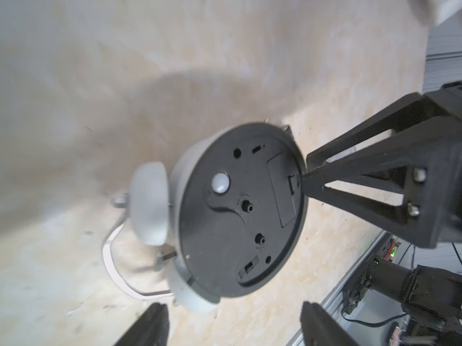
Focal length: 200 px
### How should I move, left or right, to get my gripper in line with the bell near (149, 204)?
Left.

